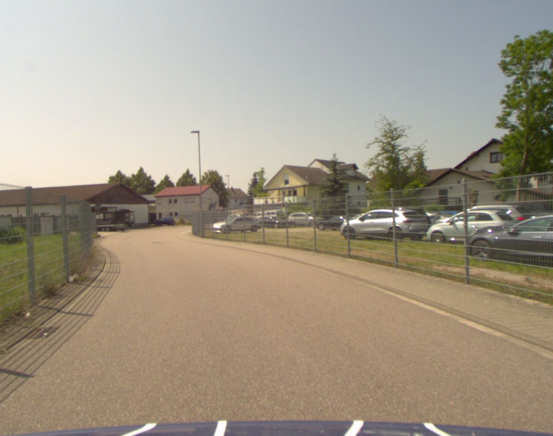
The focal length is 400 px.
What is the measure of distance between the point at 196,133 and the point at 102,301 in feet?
72.2

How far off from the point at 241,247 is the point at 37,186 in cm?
5641

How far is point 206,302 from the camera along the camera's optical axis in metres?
7.60

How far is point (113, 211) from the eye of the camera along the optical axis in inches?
1908

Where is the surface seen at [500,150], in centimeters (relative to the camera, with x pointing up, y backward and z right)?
(854, -5586, 2779)

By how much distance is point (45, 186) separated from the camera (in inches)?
2396

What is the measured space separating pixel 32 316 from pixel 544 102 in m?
43.3

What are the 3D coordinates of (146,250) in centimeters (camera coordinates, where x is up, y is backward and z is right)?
(-164, -1906, -651)

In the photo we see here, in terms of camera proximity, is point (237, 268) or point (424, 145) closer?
point (237, 268)

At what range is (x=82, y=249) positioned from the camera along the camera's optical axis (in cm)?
1112

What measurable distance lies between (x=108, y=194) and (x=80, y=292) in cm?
5075

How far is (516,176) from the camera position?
3989 cm

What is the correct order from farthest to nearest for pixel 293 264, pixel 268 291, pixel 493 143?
pixel 493 143, pixel 293 264, pixel 268 291

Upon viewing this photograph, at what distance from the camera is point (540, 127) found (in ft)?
123

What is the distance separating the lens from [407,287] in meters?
8.81

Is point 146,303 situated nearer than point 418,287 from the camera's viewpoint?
Yes

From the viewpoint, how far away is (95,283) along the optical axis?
380 inches

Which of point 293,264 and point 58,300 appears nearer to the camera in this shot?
point 58,300

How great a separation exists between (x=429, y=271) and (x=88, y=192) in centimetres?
5221

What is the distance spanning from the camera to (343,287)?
924 centimetres

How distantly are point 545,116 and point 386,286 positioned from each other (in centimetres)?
3589

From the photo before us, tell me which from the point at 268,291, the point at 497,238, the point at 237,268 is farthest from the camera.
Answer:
the point at 237,268

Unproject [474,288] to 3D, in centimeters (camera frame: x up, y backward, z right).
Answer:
(-140, -855, 378)
